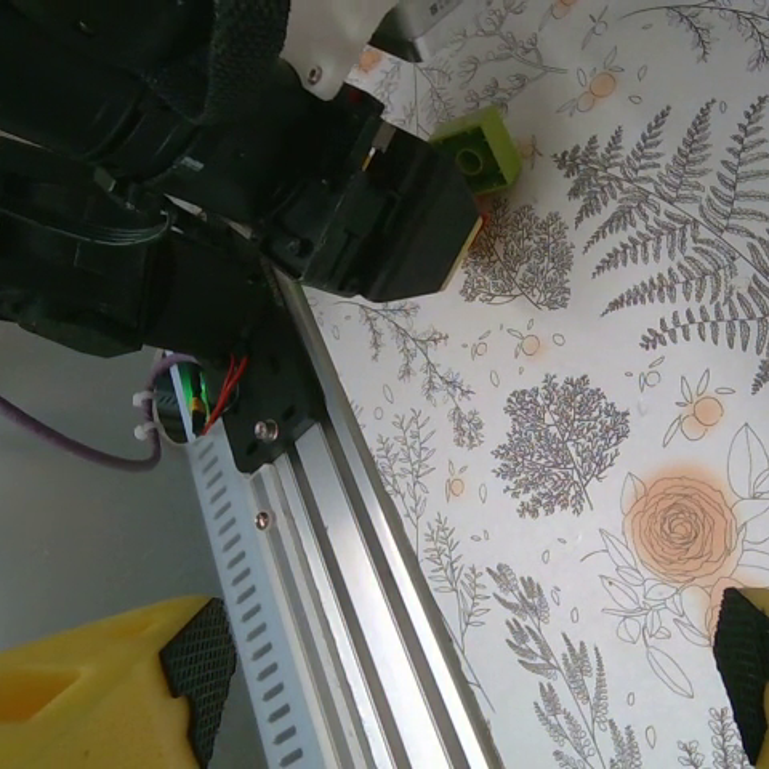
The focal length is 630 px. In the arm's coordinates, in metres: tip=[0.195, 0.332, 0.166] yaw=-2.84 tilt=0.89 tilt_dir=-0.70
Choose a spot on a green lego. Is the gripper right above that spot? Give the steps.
Green lego: pixel (481, 148)
Going straight down, the gripper lands at: (715, 582)
Error right in the picture ≈ -0.070 m
Error up in the picture ≈ 0.185 m
Picture right, in the arm's axes = (cos(yaw), sin(yaw)) = (cos(-2.84), sin(-2.84)) = (-0.955, -0.297)
Picture up, in the arm's axes = (-sin(yaw), cos(yaw)) = (0.297, -0.955)
Move = error right * picture right + error up * picture up = -0.070 * (-0.955, -0.297) + 0.185 * (0.297, -0.955) = (0.122, -0.156) m
Target = tip + move = (0.195, 0.332) + (0.122, -0.156) = (0.317, 0.176) m
Length of the move = sqrt(0.122^2 + (-0.156)^2) = 0.198 m
Lined up (within 0.02 m)? 0.198 >= 0.02, so no
